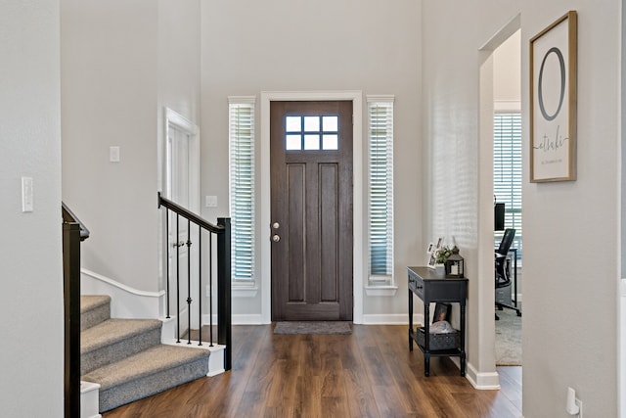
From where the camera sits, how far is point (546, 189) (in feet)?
8.59

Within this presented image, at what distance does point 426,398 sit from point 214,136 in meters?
3.37

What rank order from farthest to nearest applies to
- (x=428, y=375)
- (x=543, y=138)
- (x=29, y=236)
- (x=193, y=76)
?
(x=193, y=76) > (x=428, y=375) > (x=543, y=138) > (x=29, y=236)

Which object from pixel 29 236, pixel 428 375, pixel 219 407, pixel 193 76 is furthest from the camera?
pixel 193 76

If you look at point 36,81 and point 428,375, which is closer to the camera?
point 36,81

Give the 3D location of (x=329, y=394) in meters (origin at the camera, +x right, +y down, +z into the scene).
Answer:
(0.10, 1.19, 3.49)

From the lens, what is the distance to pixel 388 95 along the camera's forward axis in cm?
554

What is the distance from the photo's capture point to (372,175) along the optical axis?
557 cm

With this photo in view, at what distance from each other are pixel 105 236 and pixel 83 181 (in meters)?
0.44

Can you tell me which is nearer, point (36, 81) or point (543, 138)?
point (36, 81)

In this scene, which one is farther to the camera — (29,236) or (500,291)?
(500,291)

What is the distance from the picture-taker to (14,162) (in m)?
1.77

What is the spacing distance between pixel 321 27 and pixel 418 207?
2068 mm

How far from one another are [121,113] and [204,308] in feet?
7.55

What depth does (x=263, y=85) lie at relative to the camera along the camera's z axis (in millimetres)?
5570

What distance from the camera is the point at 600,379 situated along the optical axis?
214cm

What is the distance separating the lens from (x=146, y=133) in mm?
4086

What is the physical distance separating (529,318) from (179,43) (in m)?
3.58

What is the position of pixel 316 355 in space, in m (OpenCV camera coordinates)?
(0.03, 1.18, 4.39)

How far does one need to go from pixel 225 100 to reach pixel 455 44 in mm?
2422

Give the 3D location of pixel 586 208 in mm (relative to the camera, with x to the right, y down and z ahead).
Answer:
(1115, -4, 2229)

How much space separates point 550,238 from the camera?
2.59 metres

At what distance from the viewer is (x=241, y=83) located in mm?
5578
